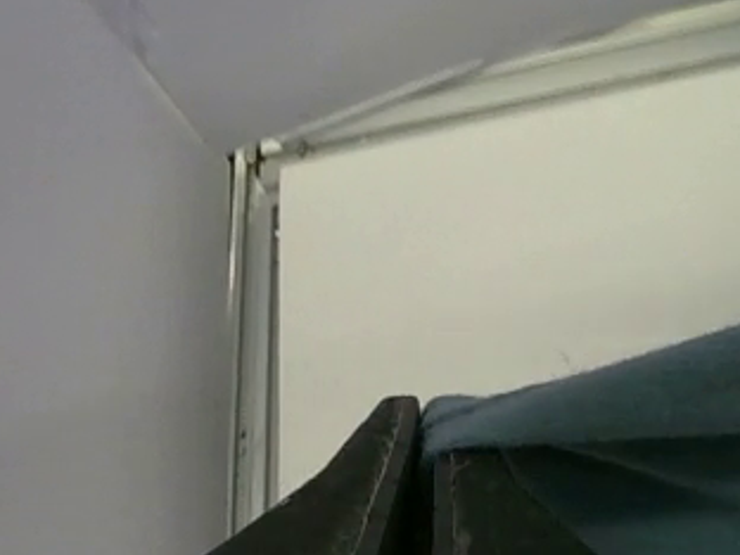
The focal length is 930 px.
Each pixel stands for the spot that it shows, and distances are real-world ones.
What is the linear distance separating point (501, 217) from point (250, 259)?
19.0cm

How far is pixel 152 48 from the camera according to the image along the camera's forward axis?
0.64 m

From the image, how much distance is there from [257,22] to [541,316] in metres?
0.27

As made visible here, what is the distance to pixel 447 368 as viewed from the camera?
588 mm

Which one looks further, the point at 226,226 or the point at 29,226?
the point at 226,226

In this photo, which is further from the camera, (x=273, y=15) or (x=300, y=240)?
(x=300, y=240)

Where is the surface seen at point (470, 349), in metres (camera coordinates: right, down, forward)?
(0.065, 0.046, 0.588)

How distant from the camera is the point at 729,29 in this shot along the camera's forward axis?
0.62m

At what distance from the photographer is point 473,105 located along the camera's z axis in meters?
0.67

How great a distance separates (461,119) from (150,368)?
0.905 feet

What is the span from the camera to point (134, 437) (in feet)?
1.86

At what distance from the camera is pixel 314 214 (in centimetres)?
67.8

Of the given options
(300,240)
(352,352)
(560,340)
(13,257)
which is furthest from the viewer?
(300,240)

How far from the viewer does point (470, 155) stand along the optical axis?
25.78 inches

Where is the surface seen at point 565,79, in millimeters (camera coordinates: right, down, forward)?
(140, -140, 654)

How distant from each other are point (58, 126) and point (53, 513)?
217 millimetres

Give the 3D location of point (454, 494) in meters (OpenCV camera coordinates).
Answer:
(0.009, 0.024, 0.099)

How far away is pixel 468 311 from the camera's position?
60.0 centimetres

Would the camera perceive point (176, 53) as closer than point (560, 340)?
No

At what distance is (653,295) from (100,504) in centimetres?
34.5

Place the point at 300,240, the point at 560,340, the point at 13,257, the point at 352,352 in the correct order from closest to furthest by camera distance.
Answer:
the point at 13,257, the point at 560,340, the point at 352,352, the point at 300,240

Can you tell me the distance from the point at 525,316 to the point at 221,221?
26.2 cm

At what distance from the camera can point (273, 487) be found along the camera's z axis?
0.60 meters
